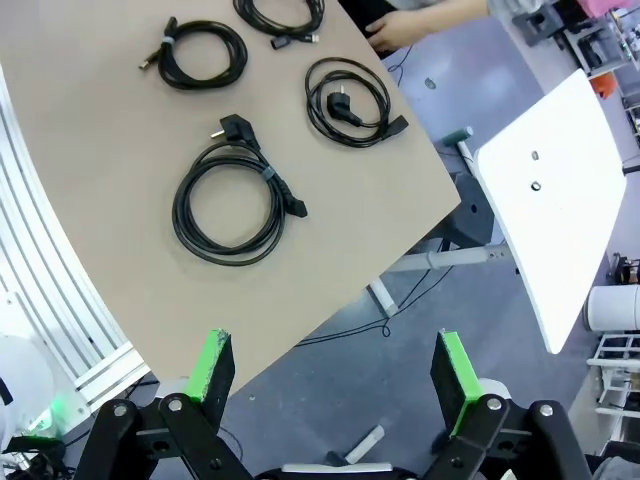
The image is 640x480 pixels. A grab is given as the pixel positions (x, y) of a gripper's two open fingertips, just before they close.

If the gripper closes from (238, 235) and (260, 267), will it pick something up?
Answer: Yes

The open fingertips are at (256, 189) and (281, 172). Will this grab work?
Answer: Yes

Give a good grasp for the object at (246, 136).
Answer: [[182, 165], [205, 184]]

